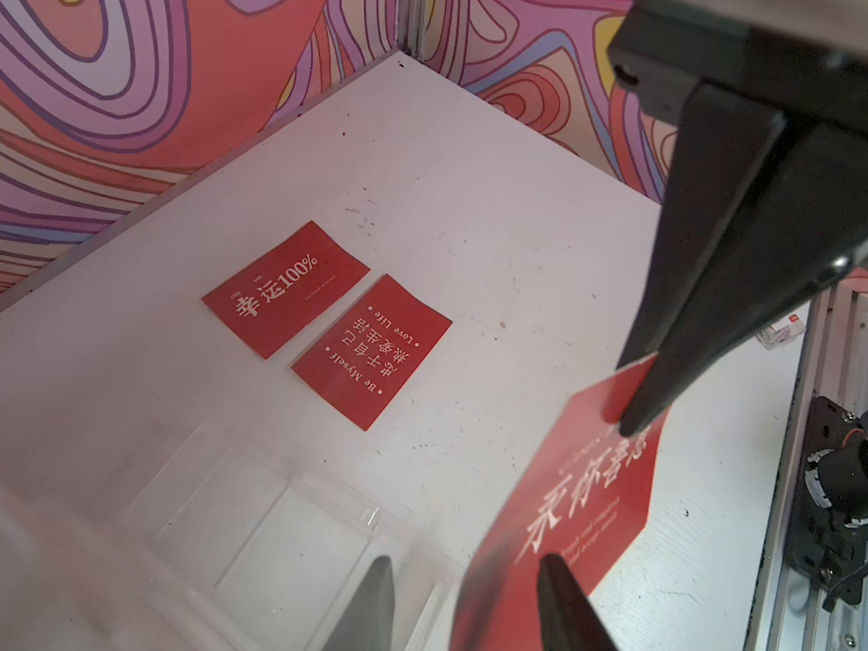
**How far away from the viewer does the Love Life postcard seen at (370, 351) sit in cm? Reply in plain English.**
Approximately 47.2 cm.

**How much lateral travel brings the tool tip in line with the Love Life postcard seen at (370, 351) in cm? Reply in plain English.**
Best guess: 9.9 cm left.

